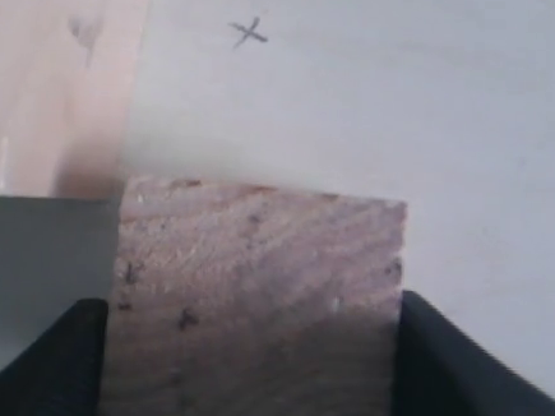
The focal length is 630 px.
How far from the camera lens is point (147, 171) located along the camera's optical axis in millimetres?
156

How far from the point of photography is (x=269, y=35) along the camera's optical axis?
15.7cm

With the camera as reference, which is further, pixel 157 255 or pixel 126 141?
pixel 126 141

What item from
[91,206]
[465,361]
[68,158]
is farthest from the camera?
[91,206]

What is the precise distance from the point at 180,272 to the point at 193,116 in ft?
0.204

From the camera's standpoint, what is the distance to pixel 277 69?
15.7cm

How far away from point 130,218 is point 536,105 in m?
0.105

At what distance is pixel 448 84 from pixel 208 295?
0.087 metres

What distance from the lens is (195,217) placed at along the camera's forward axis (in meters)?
0.105

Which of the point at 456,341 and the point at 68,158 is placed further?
the point at 68,158

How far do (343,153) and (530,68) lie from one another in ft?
0.163

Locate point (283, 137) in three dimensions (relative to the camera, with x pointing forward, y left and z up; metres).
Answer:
(0.157, -0.002, 0.018)

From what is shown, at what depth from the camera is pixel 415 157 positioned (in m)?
0.157

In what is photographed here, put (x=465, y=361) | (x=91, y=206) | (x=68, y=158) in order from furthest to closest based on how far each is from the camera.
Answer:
(x=91, y=206), (x=68, y=158), (x=465, y=361)

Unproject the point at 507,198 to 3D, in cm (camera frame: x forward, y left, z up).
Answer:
(15.7, -5.5, 0.3)

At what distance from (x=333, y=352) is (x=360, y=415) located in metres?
0.010

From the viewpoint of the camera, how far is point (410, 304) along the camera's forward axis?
0.372 ft

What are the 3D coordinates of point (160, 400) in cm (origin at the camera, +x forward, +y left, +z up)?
(10.4, 1.9, -3.1)

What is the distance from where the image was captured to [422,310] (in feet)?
0.362

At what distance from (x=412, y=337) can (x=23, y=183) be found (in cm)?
6.8

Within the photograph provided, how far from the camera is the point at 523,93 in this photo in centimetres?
15.7

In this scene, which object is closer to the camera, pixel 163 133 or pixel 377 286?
pixel 377 286

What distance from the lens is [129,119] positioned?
6.17 inches
